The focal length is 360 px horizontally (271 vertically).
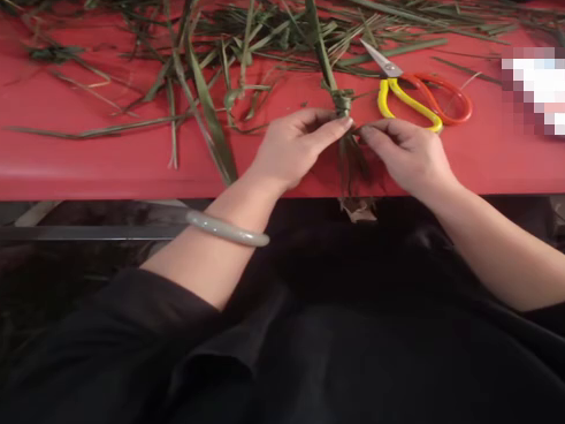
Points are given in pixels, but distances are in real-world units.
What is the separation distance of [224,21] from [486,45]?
0.36 m

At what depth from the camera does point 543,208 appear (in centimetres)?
43.1

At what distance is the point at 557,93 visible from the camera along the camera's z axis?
35.7cm

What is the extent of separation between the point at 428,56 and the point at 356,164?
0.23 metres

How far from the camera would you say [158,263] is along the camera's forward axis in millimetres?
308

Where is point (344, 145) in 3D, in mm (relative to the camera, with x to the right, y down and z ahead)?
(58, -82, 331)

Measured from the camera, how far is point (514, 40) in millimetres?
403

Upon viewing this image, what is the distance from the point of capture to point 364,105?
0.38m

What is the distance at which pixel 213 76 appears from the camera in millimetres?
407

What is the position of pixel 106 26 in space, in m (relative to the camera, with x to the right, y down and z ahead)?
(-0.240, -0.329, 0.448)

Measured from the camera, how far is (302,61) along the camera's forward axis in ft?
1.33

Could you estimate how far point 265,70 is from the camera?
409mm

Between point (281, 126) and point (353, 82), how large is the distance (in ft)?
0.50

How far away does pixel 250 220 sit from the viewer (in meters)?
0.33

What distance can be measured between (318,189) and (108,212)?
937mm

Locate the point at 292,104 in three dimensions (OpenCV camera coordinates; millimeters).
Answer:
(11, -162, 393)

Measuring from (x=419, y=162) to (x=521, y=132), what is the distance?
0.585 ft
